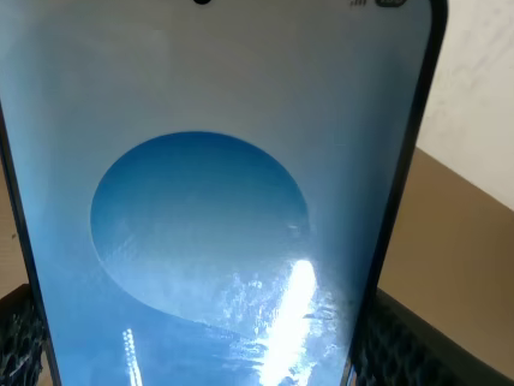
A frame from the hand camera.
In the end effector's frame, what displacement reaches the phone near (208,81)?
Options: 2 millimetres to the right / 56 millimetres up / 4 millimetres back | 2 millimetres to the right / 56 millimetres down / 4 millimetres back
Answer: 2 millimetres to the right / 56 millimetres up / 4 millimetres back
